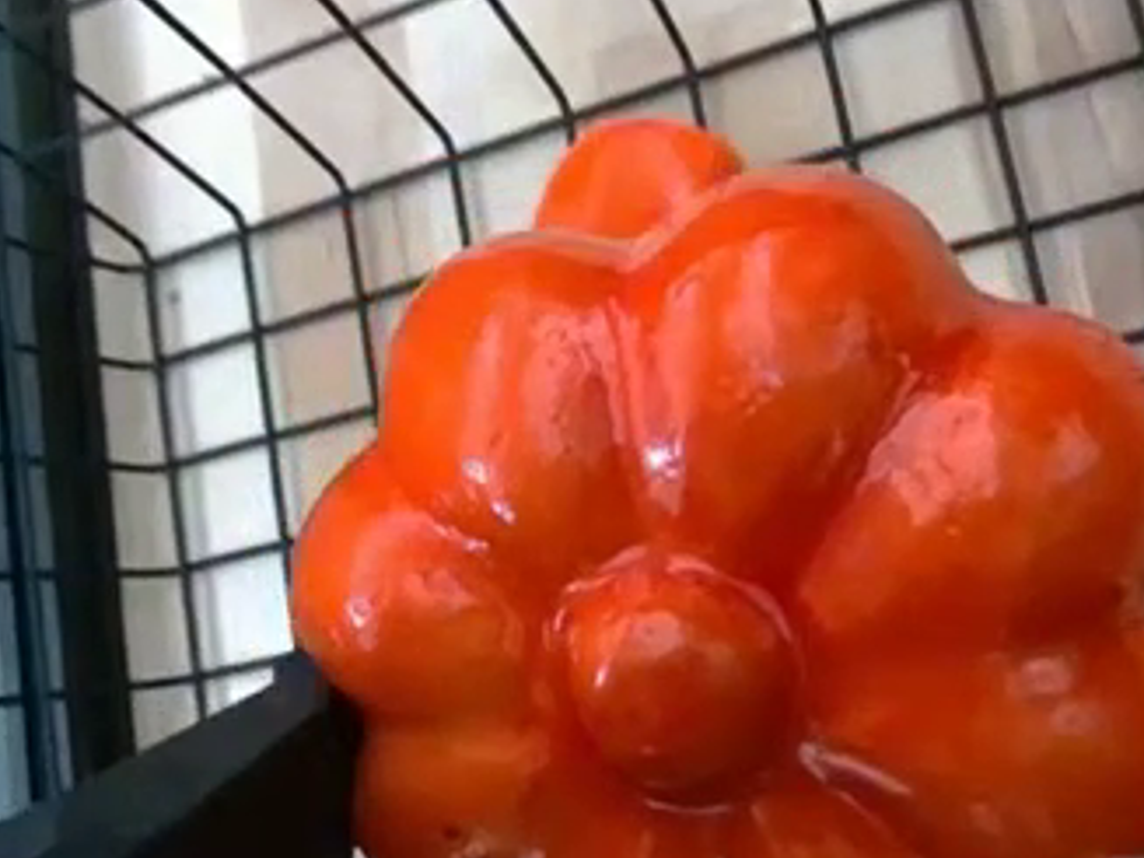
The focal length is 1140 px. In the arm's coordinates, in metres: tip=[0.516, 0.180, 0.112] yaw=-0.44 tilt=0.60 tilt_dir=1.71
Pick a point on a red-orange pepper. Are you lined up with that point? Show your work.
Red-orange pepper: at (743, 600)
Going straight down, the gripper lands at: (772, 707)
Offset right in the image: about 0.005 m, after correcting for the viewing angle (in raw pixels, the point is left of the landing spot)
Offset up in the image: about 0.009 m
Image right, in the arm's axes = (cos(yaw), sin(yaw)) = (cos(-0.44), sin(-0.44)) = (0.905, -0.426)
Image up, in the arm's axes = (-sin(yaw), cos(yaw)) = (0.426, 0.905)
Move = offset right * image right + offset up * image up = 0.005 * (0.905, -0.426) + 0.009 * (0.426, 0.905) = (0.008, 0.006) m
New position = tip + move = (0.516, 0.180) + (0.008, 0.006) = (0.524, 0.186) m
Distance to move = sqrt(0.008^2 + 0.006^2) = 0.010 m
Lined up (within 0.02 m)? 0.010 < 0.02, so yes
